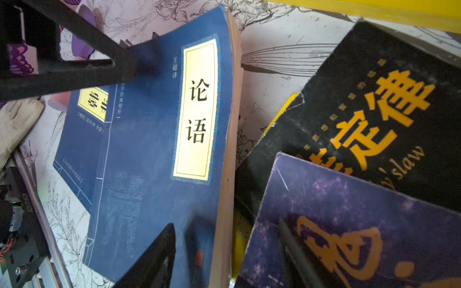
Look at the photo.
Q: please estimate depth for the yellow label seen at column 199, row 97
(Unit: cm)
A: 11.8 cm from the camera.
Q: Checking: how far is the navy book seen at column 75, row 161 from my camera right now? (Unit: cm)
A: Looks like 19.3 cm.
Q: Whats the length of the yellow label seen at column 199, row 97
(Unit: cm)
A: 9.1 cm, roughly.
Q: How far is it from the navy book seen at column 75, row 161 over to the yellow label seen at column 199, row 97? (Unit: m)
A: Looks like 0.183 m.
